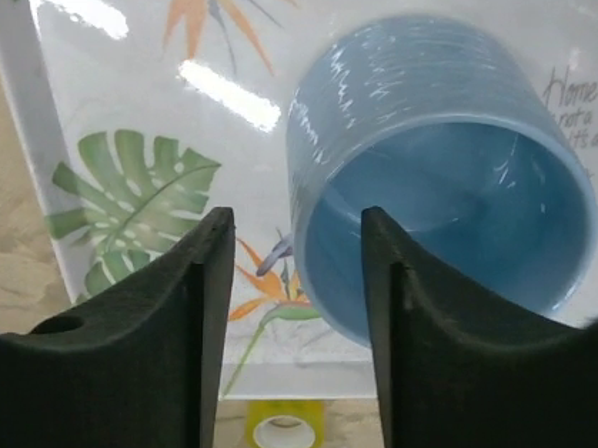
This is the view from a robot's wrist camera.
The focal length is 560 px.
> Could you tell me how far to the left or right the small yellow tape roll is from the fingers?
left 0.4in
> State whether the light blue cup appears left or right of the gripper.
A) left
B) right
B
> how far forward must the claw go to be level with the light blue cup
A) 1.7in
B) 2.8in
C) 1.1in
B
